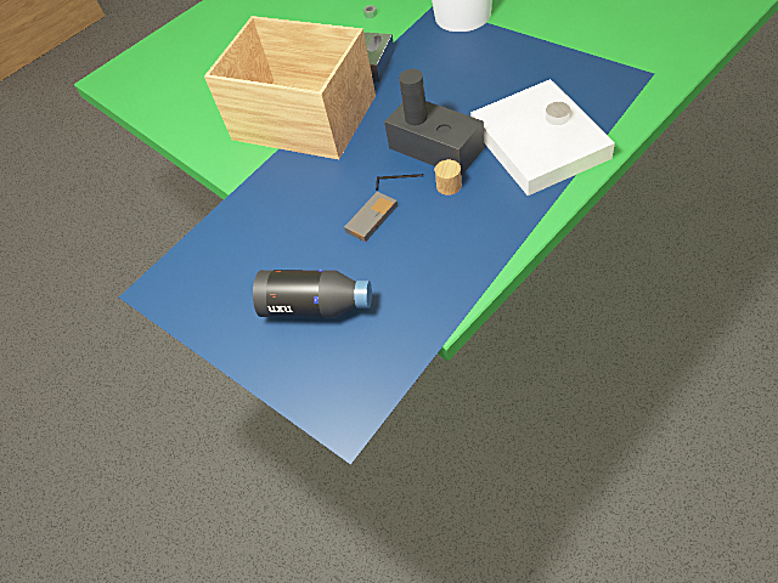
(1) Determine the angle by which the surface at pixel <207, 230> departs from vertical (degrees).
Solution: 90 deg.
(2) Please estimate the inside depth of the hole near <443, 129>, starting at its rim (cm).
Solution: 0.3 cm.
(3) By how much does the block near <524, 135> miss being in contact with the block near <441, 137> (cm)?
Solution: 0.5 cm.
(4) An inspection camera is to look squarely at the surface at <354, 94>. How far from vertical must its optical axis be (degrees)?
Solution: 90 deg.
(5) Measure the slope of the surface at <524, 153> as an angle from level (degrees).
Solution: 0 deg.
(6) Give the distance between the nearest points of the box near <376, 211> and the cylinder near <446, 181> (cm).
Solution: 5.4 cm.
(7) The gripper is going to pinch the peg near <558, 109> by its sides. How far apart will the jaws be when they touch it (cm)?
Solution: 3.0 cm.
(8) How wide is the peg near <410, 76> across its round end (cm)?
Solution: 2.8 cm.
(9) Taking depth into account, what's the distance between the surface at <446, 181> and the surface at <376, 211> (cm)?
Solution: 9.3 cm.
